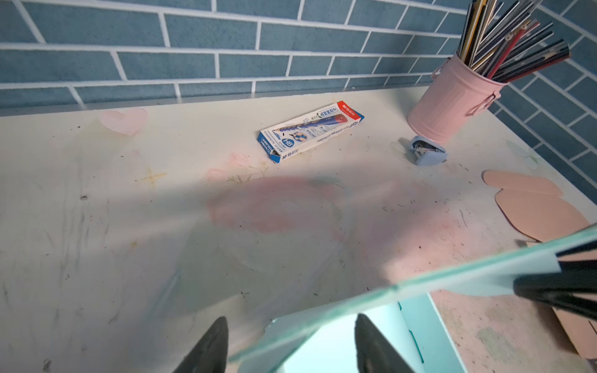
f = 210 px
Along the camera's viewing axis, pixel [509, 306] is 27 centimetres out.
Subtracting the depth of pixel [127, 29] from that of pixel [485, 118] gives 27 centimetres.
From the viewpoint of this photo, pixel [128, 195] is 23 centimetres away.
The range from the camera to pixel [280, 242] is 24 centimetres.
